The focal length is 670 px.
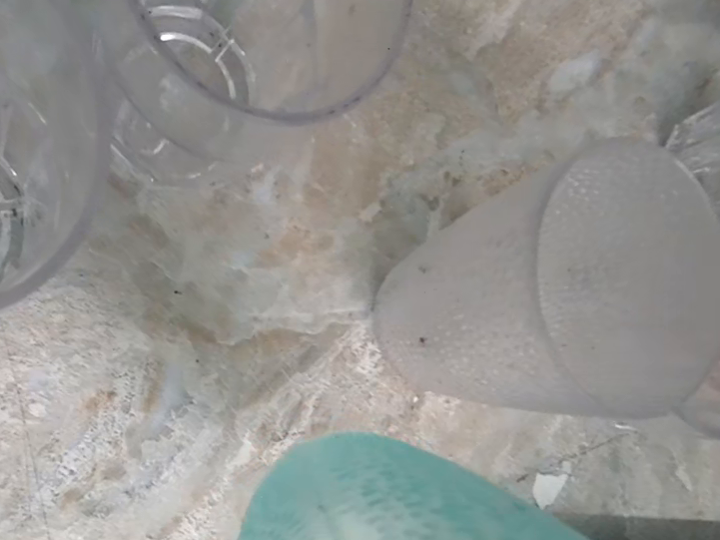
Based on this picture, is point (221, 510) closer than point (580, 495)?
Yes

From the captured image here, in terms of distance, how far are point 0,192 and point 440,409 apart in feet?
0.642

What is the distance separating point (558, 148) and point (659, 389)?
0.161 meters

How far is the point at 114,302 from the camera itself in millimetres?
236

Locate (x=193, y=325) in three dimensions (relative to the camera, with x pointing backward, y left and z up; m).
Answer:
(-0.250, 0.064, -0.020)

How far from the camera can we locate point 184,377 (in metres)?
0.244

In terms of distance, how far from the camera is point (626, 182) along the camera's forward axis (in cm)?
22.8

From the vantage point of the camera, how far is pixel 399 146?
313 mm

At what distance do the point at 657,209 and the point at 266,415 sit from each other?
0.141m

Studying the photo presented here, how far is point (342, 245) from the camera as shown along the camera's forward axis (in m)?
0.290

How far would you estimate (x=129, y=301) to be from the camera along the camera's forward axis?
239mm

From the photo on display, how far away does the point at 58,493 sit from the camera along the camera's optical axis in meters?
0.212

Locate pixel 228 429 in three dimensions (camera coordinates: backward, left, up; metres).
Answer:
(-0.250, 0.051, -0.057)

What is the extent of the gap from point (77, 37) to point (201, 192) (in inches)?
4.26

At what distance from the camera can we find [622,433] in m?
0.353

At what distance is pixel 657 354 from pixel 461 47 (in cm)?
16.8

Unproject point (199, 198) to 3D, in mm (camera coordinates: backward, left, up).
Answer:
(-261, 64, 25)

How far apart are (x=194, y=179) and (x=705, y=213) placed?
0.164 metres

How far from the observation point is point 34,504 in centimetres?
20.8
